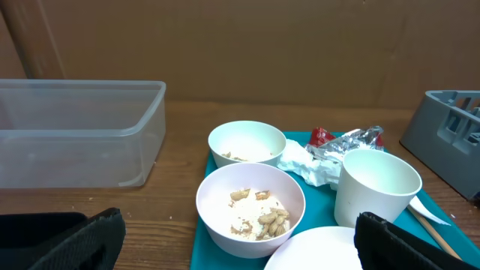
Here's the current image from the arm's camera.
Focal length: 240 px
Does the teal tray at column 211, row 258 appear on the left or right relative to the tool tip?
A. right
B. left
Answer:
B.
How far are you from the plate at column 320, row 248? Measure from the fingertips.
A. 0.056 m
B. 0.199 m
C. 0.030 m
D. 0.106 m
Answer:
B.
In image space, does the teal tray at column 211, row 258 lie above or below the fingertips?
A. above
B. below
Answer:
B.
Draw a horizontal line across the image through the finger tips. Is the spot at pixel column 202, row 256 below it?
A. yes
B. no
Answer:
A.
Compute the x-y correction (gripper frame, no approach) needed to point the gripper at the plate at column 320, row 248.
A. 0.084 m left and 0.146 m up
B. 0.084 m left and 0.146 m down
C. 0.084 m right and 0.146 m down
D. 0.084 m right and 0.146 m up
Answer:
C.
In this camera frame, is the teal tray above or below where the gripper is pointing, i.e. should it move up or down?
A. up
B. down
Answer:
B.
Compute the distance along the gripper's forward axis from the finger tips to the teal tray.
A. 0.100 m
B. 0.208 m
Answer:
A.
